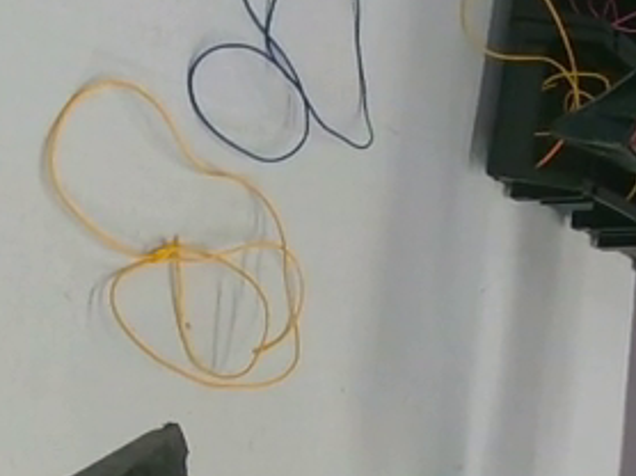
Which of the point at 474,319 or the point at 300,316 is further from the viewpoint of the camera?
the point at 474,319

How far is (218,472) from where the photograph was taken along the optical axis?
495mm

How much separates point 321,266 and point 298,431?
101 millimetres

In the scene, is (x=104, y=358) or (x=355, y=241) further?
(x=355, y=241)

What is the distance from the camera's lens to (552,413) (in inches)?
29.26

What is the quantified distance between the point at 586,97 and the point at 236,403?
1.196 feet

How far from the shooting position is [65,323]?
43.6cm

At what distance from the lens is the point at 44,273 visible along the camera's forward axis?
43.0 cm

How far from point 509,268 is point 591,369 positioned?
168mm

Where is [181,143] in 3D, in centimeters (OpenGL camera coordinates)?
(-6.8, 4.8, -48.1)

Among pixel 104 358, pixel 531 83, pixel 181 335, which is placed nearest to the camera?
pixel 104 358

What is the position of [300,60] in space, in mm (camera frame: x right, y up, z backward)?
(-8, 103, -545)

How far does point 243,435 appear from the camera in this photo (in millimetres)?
509

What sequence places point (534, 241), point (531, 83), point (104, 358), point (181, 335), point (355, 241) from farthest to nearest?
1. point (534, 241)
2. point (531, 83)
3. point (355, 241)
4. point (181, 335)
5. point (104, 358)

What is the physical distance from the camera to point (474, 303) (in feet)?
2.180

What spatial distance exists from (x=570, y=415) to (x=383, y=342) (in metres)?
0.265

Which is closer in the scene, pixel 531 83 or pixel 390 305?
pixel 390 305

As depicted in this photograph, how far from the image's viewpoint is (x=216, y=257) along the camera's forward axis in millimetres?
493

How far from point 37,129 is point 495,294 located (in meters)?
0.376

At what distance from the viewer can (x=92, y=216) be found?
44.8cm

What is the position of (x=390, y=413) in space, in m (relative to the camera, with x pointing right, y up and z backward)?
(0.049, -0.118, -0.597)

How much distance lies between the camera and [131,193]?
0.463m

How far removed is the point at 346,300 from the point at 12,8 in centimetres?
25.1
